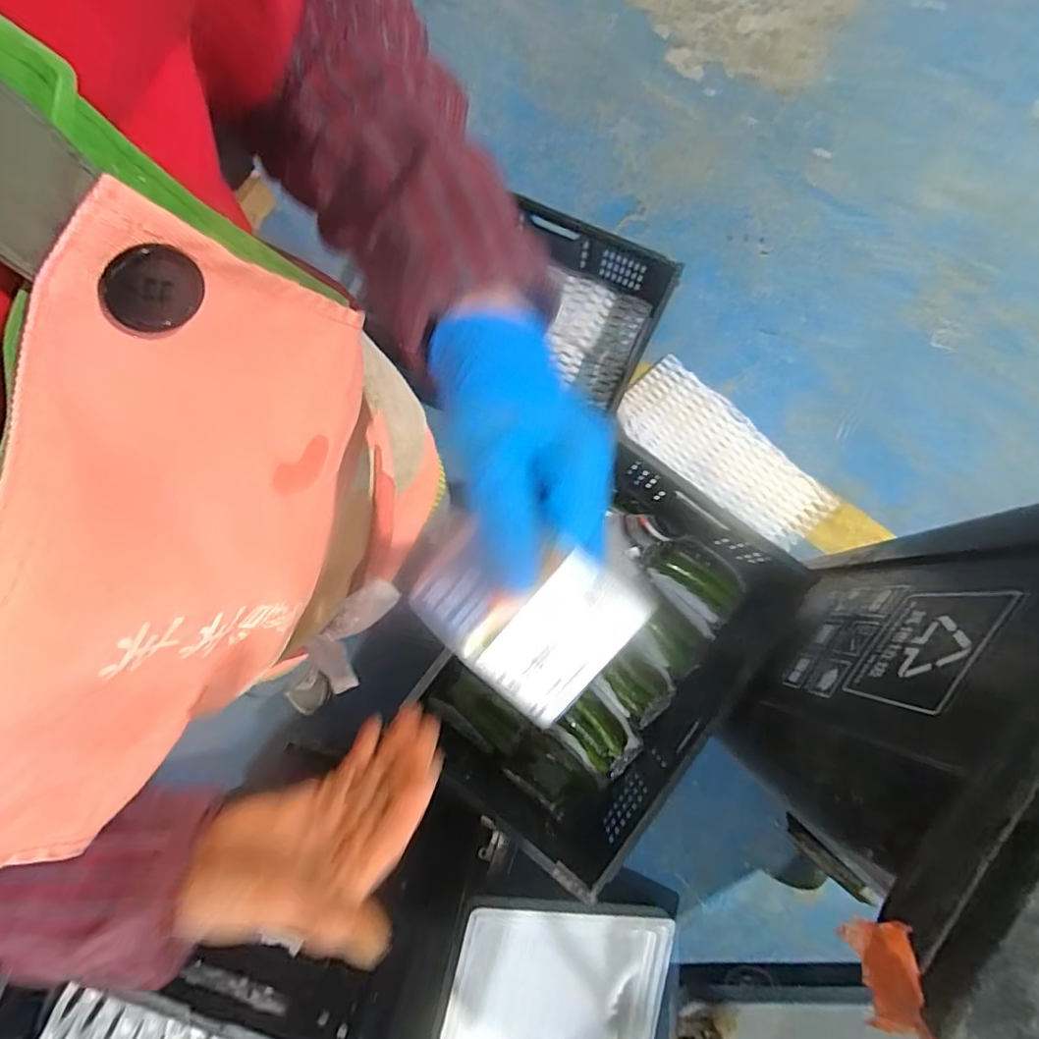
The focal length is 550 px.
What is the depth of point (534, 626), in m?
0.23
